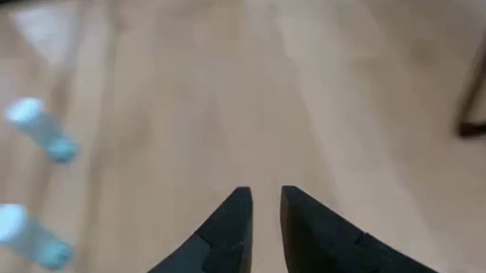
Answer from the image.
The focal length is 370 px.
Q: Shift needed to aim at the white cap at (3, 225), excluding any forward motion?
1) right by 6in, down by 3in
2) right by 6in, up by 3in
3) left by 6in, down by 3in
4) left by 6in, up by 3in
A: 3
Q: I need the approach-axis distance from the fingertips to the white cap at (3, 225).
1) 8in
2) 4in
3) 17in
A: 2
